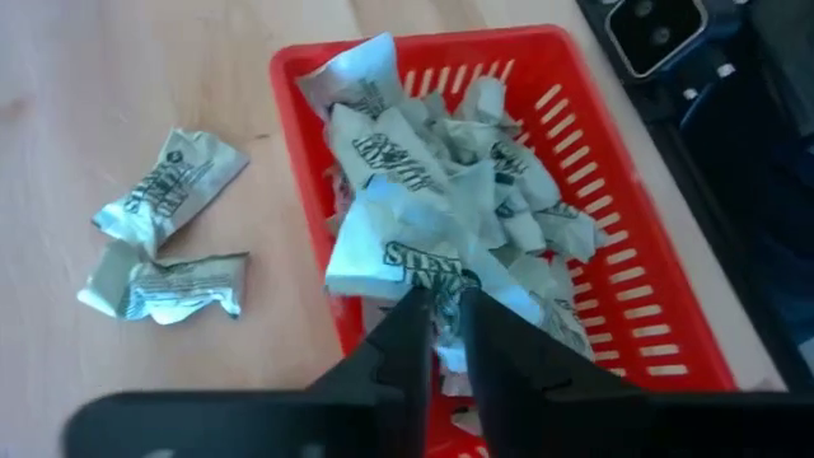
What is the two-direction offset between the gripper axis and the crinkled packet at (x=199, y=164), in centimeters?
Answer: The gripper should go 9.3 cm to the left and 2.6 cm up.
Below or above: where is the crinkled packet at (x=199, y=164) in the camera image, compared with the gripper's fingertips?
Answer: In the camera image, the crinkled packet at (x=199, y=164) is above the gripper's fingertips.
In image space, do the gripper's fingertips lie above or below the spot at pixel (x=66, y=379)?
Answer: In the frame, the gripper's fingertips are above the spot at pixel (x=66, y=379).
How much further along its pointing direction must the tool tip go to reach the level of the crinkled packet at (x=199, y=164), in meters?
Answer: Approximately 0.062 m.
